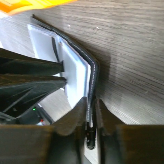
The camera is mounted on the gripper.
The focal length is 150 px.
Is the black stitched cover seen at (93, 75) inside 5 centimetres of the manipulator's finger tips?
yes
